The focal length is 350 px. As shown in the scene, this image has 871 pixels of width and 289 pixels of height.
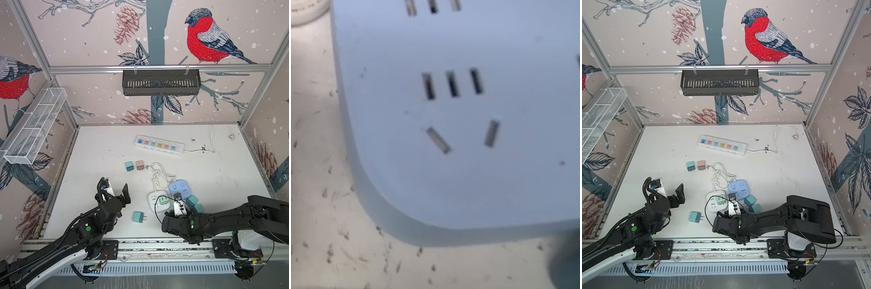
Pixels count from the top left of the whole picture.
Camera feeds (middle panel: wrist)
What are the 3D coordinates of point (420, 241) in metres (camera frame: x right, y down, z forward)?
(-0.005, 0.027, 0.102)

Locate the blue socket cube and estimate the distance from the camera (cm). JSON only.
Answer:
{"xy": [524, 68], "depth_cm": 10.5}

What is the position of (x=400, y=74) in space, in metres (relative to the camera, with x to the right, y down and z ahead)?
(-0.010, -0.017, 0.096)

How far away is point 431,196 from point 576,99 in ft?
0.15

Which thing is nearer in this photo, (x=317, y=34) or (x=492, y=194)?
(x=492, y=194)

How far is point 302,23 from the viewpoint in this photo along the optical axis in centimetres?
13.0

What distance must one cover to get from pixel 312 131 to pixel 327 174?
1.6cm

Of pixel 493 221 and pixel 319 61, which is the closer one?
pixel 493 221

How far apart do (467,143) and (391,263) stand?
0.04 meters

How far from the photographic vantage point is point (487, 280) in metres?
0.11

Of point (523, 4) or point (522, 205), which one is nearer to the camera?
point (522, 205)

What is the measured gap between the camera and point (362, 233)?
0.349 feet

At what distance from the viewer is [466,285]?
109mm

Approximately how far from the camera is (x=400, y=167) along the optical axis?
8.6 cm

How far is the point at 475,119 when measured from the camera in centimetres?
9.6

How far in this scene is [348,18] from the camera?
100mm

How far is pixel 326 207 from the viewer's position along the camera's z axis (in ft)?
0.35
